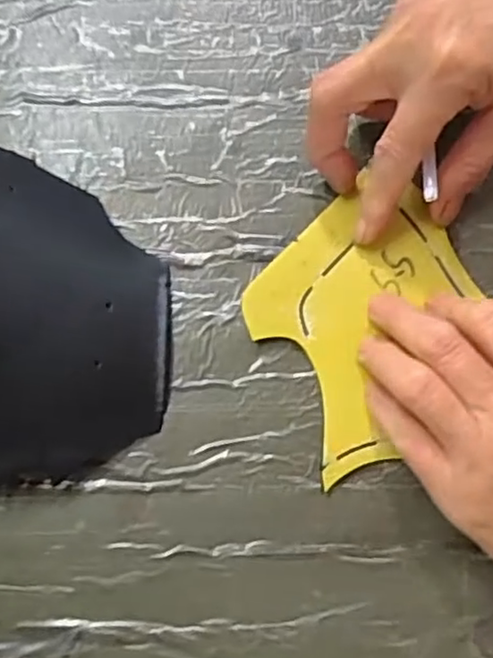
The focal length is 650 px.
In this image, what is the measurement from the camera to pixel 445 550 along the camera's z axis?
0.904 feet

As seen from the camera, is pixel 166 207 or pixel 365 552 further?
pixel 166 207

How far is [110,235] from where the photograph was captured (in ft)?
1.020

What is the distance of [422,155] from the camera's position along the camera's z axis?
268 millimetres

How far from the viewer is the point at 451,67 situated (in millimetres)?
245

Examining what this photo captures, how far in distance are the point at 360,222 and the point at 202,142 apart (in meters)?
0.088

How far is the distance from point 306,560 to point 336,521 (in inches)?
0.83

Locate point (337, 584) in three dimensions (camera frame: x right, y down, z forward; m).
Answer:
(0.040, 0.109, 0.277)

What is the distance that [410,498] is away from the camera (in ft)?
0.925

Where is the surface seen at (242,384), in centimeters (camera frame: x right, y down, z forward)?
(-0.1, 2.5, 29.8)

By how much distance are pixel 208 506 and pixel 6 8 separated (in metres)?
0.267

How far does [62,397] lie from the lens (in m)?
0.281

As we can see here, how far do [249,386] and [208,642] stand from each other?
0.357 ft

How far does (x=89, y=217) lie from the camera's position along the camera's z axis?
30.9 centimetres

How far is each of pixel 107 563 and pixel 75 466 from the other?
0.142 ft

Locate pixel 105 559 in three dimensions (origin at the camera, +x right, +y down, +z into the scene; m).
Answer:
(-0.060, 0.099, 0.285)

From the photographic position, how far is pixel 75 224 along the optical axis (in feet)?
0.988

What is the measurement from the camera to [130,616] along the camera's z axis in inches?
11.03

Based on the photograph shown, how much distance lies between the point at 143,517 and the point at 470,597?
14.4 cm
